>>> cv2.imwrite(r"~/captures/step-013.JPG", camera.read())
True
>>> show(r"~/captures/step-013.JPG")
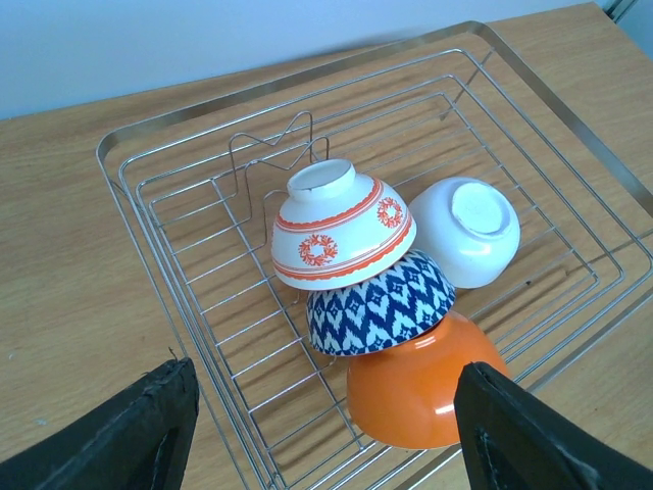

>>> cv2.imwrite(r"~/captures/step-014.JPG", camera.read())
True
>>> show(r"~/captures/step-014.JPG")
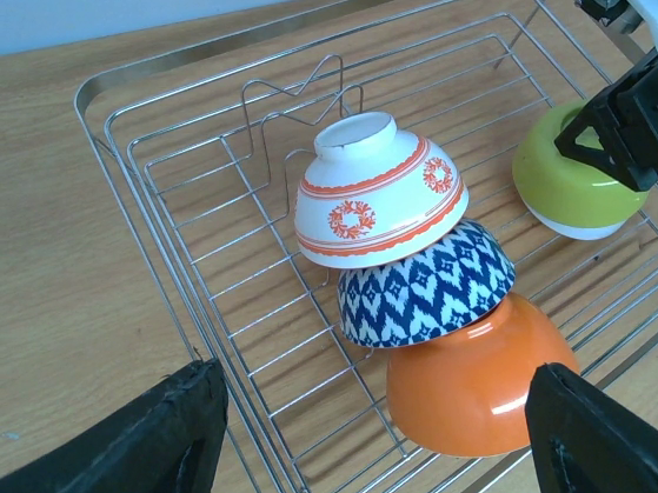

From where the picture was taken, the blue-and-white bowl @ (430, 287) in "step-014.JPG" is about 24.4 cm away.
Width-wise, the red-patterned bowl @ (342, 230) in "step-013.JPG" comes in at 10.2 cm.
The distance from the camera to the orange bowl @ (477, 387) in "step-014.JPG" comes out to 23.1 cm.
